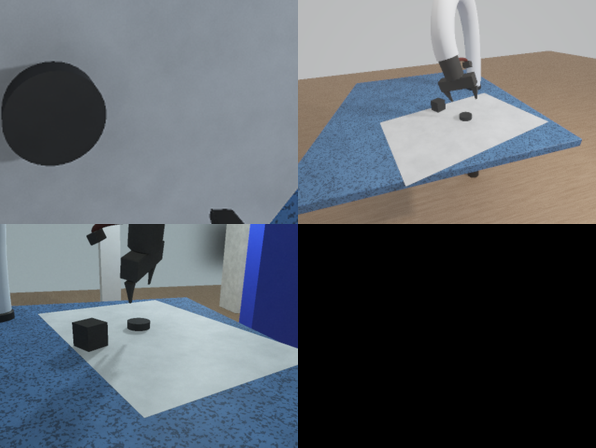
The vector from the cap located at <52, 114> to point <283, 200> has a length of 20 centimeters.
The depth of point <236, 107> is 25 centimeters.
By my estimate, the cap located at <52, 114> is 18 centimeters from the camera.
